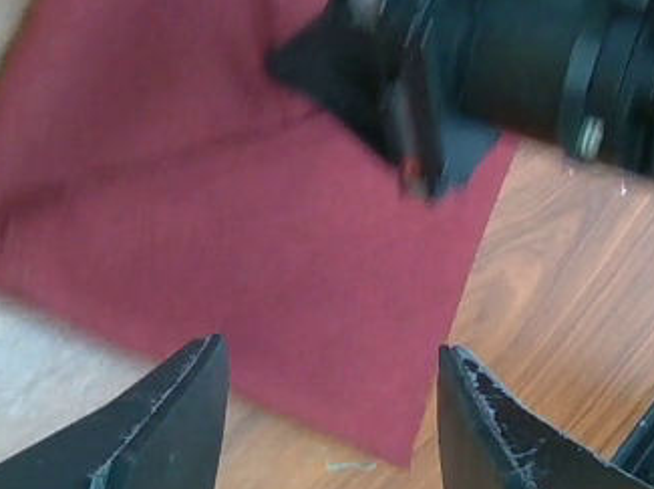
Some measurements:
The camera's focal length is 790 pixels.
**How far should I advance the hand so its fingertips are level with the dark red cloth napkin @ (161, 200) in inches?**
4.7 in

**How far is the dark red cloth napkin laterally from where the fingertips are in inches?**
Left by 2.7 in

